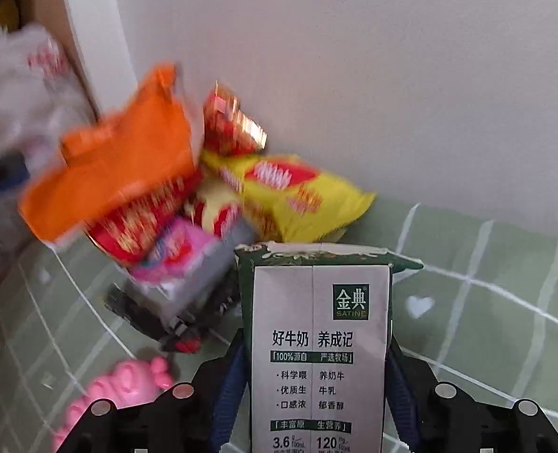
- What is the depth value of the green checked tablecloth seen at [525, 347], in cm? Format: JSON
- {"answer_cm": 9.0}
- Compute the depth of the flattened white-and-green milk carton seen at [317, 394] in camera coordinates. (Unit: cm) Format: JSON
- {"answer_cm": 8.5}
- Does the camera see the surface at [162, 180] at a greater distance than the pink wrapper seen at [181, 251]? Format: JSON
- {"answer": false}
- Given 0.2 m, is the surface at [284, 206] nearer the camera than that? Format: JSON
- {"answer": true}
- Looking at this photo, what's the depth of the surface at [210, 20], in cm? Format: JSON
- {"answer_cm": 18.2}
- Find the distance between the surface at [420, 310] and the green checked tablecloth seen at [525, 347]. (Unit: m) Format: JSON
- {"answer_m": 0.060}
